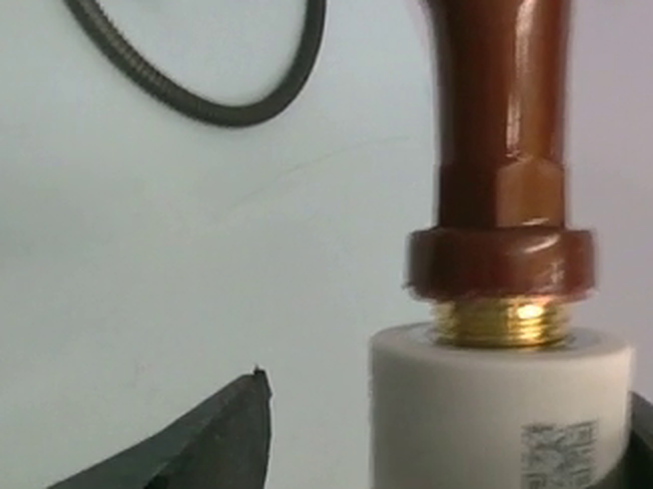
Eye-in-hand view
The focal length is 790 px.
How far apart are point <617, 441> and point <271, 47> in real space, point to point? (Unit: mm) Digits only.
Answer:
480
Point <171, 211> — depth? (Unit: mm) Digits only.
Answer:
432
Estimate the distance from the camera to point <99, 341>. (Unit: mm) Digits only.
Answer:
371
At what distance from the camera does point <649, 441> appear? (Unit: mm) Digits only.
Answer:
100
